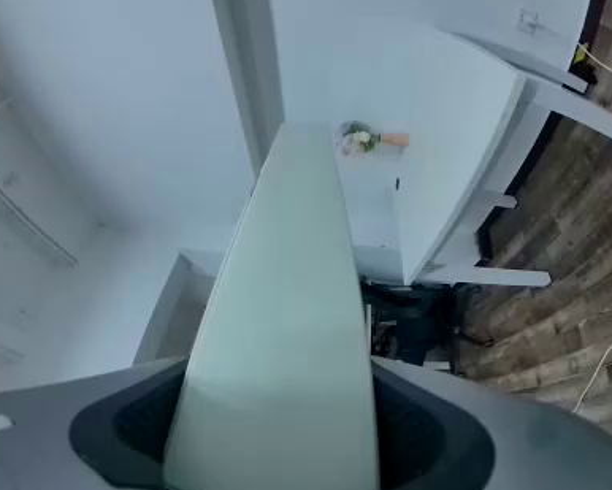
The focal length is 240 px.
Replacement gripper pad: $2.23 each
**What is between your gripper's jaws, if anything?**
A long, flat, pale green panel is between the jaws.

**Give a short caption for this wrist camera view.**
Sideways view of a white room

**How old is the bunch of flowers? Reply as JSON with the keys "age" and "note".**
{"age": null, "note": "The age of the flowers can't be told from the photo."}

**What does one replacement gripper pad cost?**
$2.23

**Next: the spot at pixel (393, 135) or the spot at pixel (471, 333), which is closer to the camera?**
Going with the spot at pixel (393, 135).

